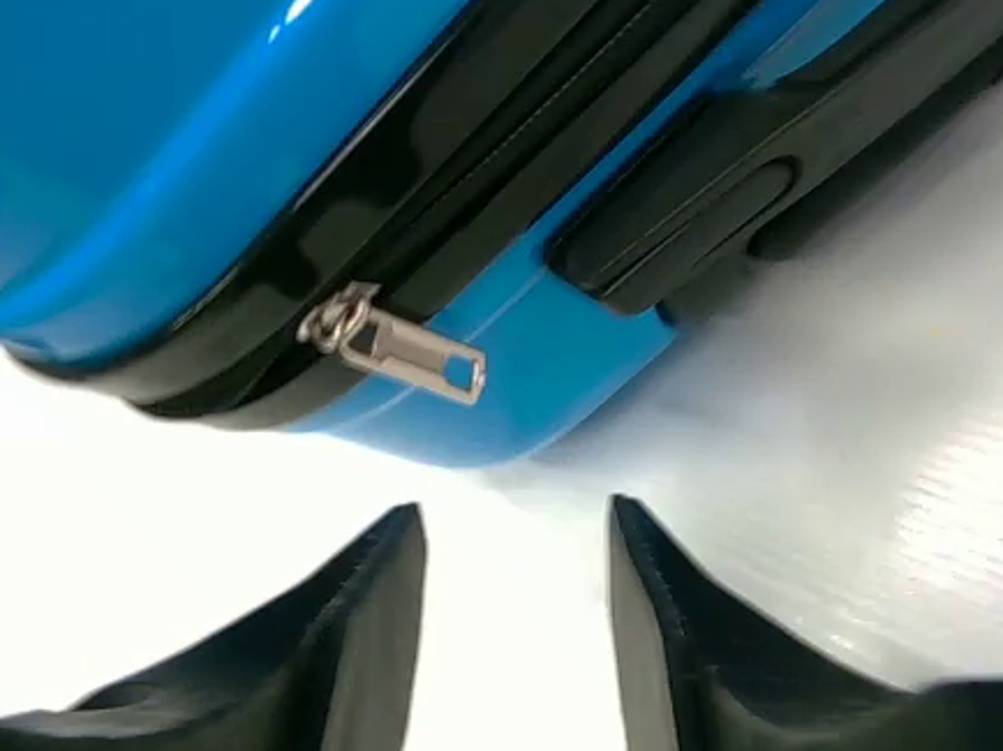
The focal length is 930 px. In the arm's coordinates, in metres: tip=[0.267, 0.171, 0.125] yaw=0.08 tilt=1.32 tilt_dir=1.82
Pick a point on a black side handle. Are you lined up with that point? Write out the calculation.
Black side handle: pixel (729, 211)
Where the gripper would land, going straight down: (747, 617)
Gap right in the picture: about 0.035 m
Gap up in the picture: about 0.058 m
Picture right, in the arm's axes = (cos(yaw), sin(yaw)) = (cos(0.08), sin(0.08)) = (0.997, 0.080)
Picture up, in the arm's axes = (-sin(yaw), cos(yaw)) = (-0.080, 0.997)
Move = gap right * picture right + gap up * picture up = 0.035 * (0.997, 0.080) + 0.058 * (-0.080, 0.997) = (0.030, 0.061) m
New position = tip + move = (0.267, 0.171) + (0.030, 0.061) = (0.297, 0.232) m
Length of the move = sqrt(0.030^2 + 0.061^2) = 0.068 m
Lined up (within 0.02 m)? 0.068 >= 0.02, so no
